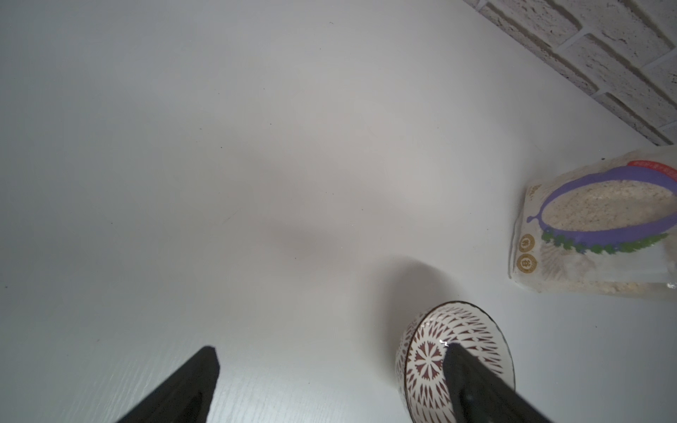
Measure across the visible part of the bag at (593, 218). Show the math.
Physical span ~ 13.5 cm
Edges: (593, 164), (593, 292)
Span in pixels = 292 - 164 = 128 px
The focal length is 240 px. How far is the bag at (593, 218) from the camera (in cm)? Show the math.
Depth = focal length * physical span / span in pixels = 240 * 13.5 / 128 = 25.3 cm
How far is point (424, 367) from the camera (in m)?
0.226
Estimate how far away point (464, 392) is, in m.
0.080
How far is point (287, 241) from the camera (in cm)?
22.9
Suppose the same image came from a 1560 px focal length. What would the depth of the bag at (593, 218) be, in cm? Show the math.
Depth = focal length * physical span / span in pixels = 1560 * 13.5 / 128 = 164.5 cm
